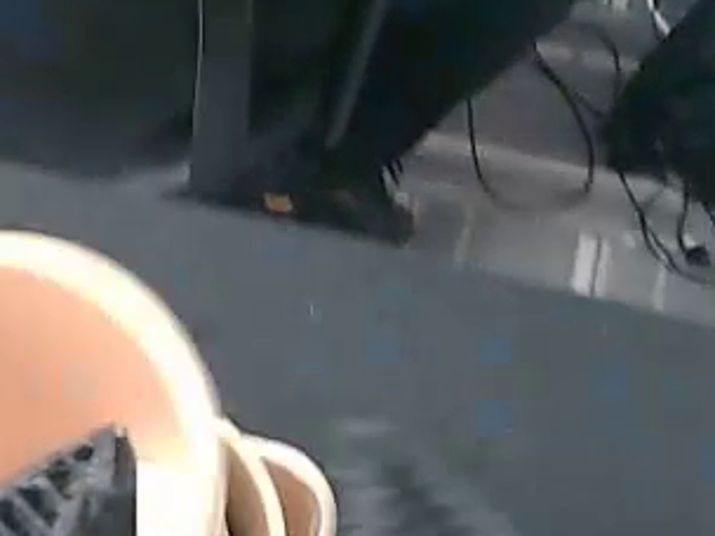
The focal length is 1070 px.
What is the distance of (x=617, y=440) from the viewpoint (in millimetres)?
372

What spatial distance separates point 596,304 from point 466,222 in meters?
0.82

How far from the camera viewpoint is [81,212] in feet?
1.32

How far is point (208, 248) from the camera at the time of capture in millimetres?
400

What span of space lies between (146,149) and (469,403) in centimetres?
38.5

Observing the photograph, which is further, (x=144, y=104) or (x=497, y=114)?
(x=497, y=114)

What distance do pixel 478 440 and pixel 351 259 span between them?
0.269 feet

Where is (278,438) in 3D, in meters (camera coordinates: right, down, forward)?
(-0.027, 0.058, 0.362)

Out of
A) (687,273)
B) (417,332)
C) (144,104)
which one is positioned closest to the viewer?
(417,332)

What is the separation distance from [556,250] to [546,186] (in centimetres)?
8.5

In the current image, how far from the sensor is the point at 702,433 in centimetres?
37.6

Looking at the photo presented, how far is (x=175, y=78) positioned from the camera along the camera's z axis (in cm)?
66.2

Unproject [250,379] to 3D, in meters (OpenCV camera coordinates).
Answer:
(-0.037, 0.039, 0.373)

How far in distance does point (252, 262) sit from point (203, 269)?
19 millimetres

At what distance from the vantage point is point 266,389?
37.1cm

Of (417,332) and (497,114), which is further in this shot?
(497,114)

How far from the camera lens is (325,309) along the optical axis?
391 millimetres

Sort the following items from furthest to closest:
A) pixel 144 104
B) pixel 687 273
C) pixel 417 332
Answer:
pixel 687 273 → pixel 144 104 → pixel 417 332

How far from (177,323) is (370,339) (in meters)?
0.07

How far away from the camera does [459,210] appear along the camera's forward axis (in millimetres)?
1230

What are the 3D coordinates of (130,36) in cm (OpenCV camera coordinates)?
(-13.6, -14.0, 63.2)

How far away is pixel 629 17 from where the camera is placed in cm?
140.9
